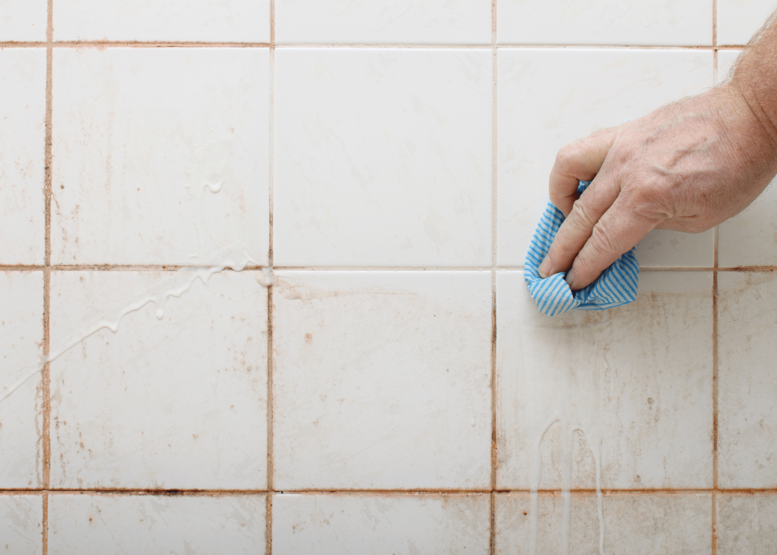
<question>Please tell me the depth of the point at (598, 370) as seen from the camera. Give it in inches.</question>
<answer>Roughly 14.8 in</answer>
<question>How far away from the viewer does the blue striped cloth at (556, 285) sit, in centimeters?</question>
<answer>Roughly 35.1 cm</answer>
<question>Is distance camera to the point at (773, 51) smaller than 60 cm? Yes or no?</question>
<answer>Yes</answer>
